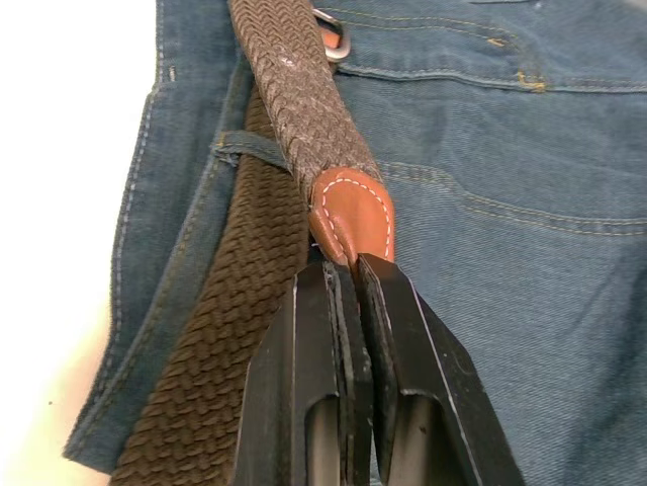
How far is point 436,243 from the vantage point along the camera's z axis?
16.0 centimetres

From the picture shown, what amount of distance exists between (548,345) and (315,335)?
13.2 centimetres

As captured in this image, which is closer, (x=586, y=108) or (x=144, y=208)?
(x=144, y=208)

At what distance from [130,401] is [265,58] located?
117mm

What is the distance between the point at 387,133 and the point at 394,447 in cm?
14.7

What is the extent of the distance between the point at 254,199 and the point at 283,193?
10mm

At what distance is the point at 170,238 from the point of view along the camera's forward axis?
144 millimetres

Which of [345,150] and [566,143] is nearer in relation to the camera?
[345,150]

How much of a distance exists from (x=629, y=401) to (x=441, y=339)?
13.5cm

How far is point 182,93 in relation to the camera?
0.566 ft

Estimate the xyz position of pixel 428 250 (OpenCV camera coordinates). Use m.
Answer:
(0.041, 0.004, 0.158)

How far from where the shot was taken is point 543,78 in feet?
0.717

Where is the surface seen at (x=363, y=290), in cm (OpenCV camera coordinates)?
(0.8, 1.0, 7.8)

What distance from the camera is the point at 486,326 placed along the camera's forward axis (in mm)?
154

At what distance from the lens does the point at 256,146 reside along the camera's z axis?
153 mm

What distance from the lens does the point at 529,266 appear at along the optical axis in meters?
0.168

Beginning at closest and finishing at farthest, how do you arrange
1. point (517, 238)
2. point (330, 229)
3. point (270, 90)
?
point (330, 229) → point (270, 90) → point (517, 238)

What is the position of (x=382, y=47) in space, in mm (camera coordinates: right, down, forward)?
(31, -100, 205)

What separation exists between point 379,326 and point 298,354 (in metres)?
0.015

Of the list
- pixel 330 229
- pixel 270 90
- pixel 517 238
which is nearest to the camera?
pixel 330 229

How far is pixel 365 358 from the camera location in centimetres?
6.3

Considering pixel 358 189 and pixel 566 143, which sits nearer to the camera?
pixel 358 189

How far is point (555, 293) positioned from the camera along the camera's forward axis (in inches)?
6.54
